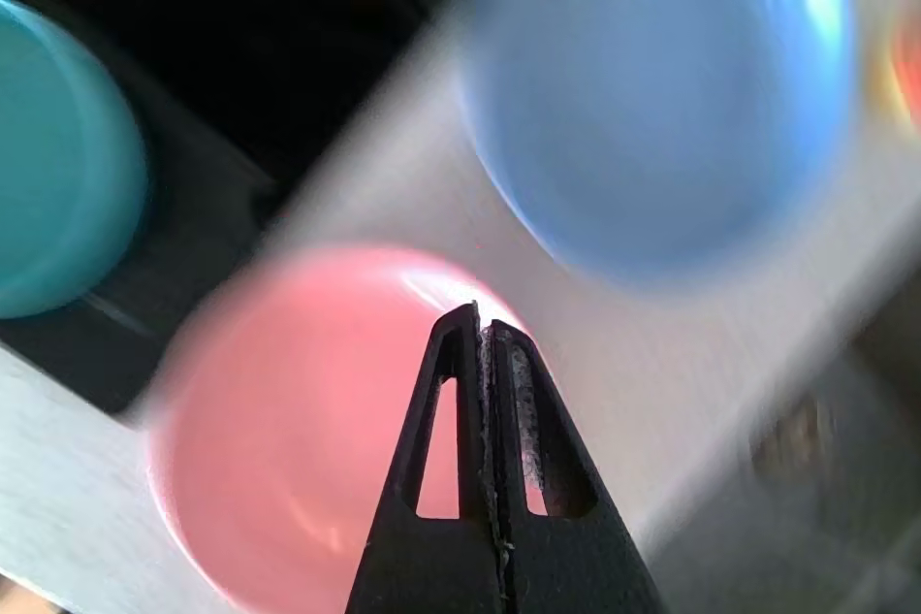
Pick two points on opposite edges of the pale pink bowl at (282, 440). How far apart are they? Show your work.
True size ≈ 20.1 cm
Opposite edges: (204, 574), (395, 250)
Size in the image = √((395 - 204)² + (574 - 250)²) = 376 px
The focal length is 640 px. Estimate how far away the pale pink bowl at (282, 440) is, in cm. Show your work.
Depth = focal length × true size / size in the image = 640 × 20.1 / 376 = 34.2 cm
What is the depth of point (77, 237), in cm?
27.8
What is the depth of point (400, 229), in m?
0.32
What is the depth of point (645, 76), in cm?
33.6
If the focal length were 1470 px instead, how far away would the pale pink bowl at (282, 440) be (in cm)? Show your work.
Depth = focal length × true size / size in the image = 1470 × 20.1 / 376 = 78.6 cm
